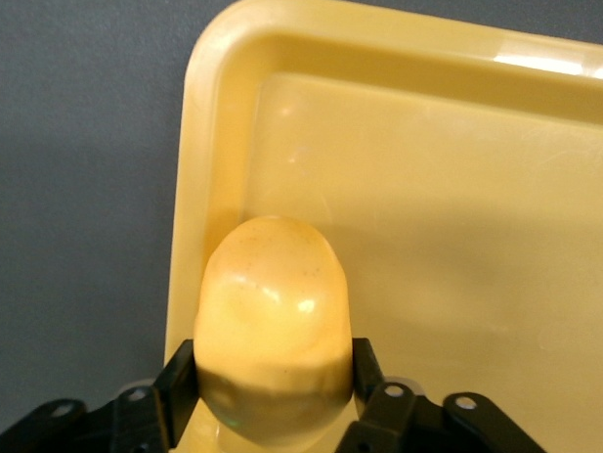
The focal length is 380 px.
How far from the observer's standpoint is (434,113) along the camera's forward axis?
0.17 metres

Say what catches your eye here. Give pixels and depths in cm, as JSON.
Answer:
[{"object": "tray", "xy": [454, 236], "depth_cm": 18.6}, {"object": "yellow-orange potato", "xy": [274, 314], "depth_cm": 12.8}]

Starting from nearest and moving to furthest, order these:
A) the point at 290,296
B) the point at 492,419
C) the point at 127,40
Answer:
the point at 492,419 → the point at 290,296 → the point at 127,40

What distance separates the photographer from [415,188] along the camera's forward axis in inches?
7.12

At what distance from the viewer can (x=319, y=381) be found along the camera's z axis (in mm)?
132

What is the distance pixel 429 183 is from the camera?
180 millimetres

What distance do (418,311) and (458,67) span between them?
0.384 ft

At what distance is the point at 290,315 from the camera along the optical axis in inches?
5.03

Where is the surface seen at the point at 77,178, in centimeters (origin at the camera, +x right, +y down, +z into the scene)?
(-10.9, -2.3, 18.4)

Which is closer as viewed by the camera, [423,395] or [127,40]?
[423,395]

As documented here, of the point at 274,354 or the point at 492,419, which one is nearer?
the point at 492,419

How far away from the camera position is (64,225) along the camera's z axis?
0.19 m

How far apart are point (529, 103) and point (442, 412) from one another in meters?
0.14

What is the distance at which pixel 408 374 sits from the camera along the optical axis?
0.675 feet

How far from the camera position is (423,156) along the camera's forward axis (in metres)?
0.18

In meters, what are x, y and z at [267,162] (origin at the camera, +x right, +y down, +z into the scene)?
(-0.016, -0.030, 0.178)

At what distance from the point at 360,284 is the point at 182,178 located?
0.328 feet

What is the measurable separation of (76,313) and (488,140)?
0.23 meters
